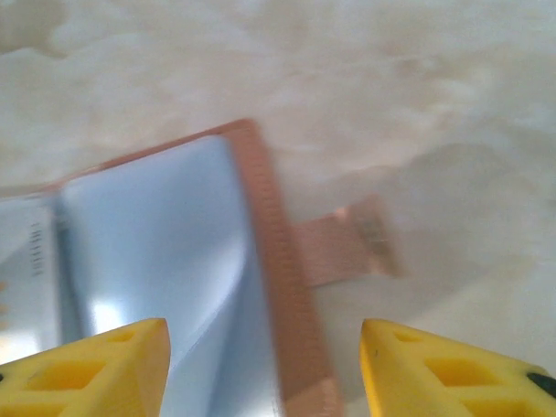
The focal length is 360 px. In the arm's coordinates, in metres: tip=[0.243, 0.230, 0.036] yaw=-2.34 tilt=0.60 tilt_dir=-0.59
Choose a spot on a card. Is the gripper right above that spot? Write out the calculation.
Card: at (7, 280)
Where the gripper would land: (275, 318)
Error right in the image ≈ -0.090 m
Error up in the image ≈ 0.013 m
Image right, in the arm's axes = (cos(yaw), sin(yaw)) = (cos(-2.34), sin(-2.34)) = (-0.696, -0.718)
Image up, in the arm's axes = (-sin(yaw), cos(yaw)) = (0.718, -0.696)
Move = error right × image right + error up × image up = -0.090 × (-0.696, -0.718) + 0.013 × (0.718, -0.696) = (0.072, 0.056) m
New position = tip + move = (0.243, 0.230) + (0.072, 0.056) = (0.315, 0.286) m
Length of the move = √(0.072² + 0.056²) = 0.091 m
Lined up (within 0.02 m)? 0.091 ≥ 0.02, so no
